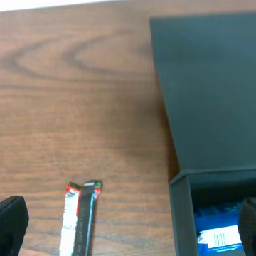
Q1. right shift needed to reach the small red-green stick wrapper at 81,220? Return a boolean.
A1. False

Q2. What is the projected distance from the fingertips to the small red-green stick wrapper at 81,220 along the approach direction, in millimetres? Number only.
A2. 100

